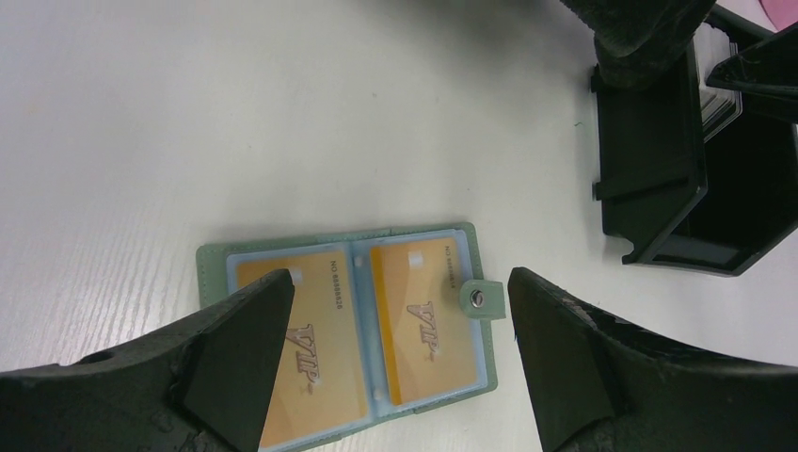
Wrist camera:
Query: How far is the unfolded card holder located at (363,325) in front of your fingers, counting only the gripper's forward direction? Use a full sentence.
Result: The gripper's remaining advance to be level with the unfolded card holder located at (363,325) is 0.015 m.
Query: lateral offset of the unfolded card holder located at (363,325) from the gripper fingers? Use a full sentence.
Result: To line the gripper up with the unfolded card holder located at (363,325), it needs to move 0.020 m left.
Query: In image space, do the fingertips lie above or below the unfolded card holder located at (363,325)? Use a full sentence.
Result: In the photo, the fingertips are above the unfolded card holder located at (363,325).
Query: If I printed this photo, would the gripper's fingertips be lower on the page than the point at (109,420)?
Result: No.
